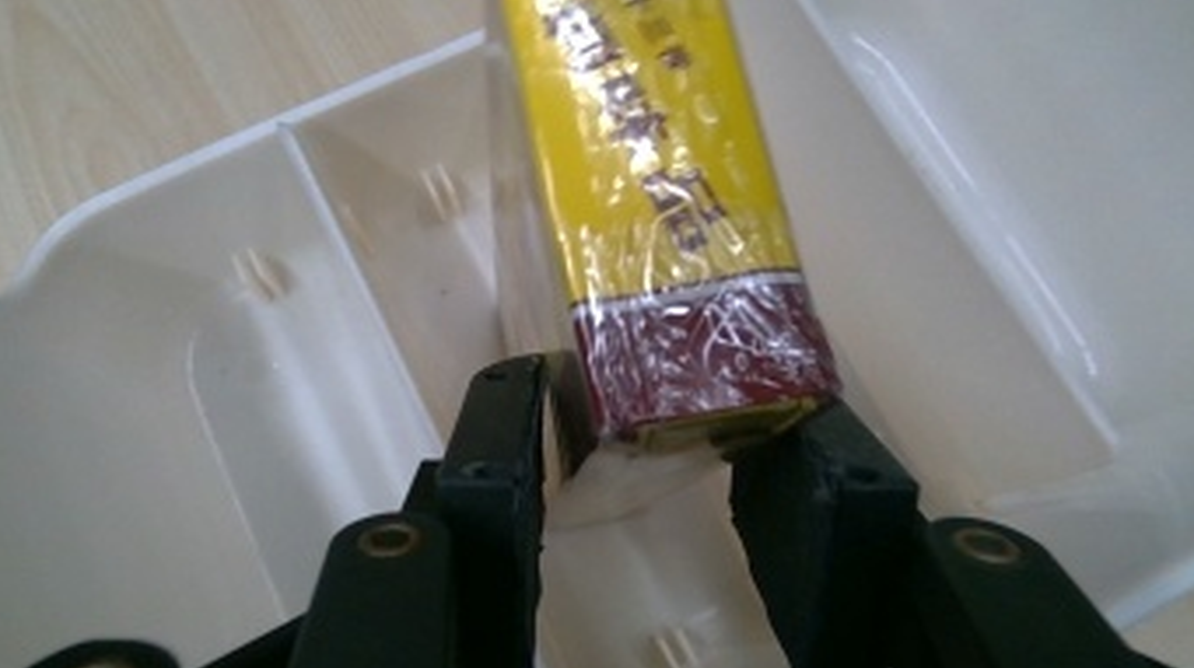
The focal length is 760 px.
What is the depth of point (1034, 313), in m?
0.194
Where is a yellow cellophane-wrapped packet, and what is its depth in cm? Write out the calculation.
Location: (646, 187)
Edges: (552, 216), (766, 151)
Size in the image = √((766 - 552)² + (216 - 151)²) = 224 px
True size ≈ 2.1 cm
Depth = focal length · true size / size in the image = 760 · 2.1 / 224 = 7.1 cm
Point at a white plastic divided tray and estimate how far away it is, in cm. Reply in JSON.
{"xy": [89, 449], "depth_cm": 15.0}
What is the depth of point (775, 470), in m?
0.082
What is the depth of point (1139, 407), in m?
0.185
